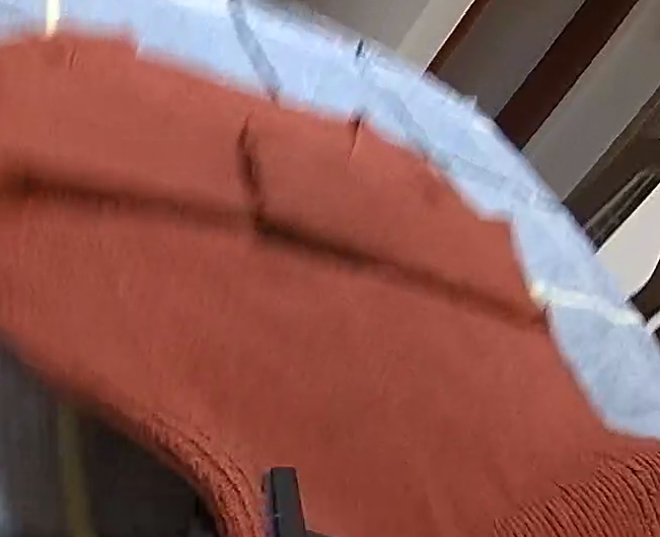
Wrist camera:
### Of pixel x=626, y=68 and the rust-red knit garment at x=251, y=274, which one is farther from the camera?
pixel x=626, y=68

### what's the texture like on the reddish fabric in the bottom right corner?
it has a ribbed texture with lots of narrow parallel ridges.

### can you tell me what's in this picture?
a rust-red piece of clothing with ribbed edges is spread over a pale blue surface, with a dark gripper tip poking in at the bottom.

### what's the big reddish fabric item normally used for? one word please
wearing

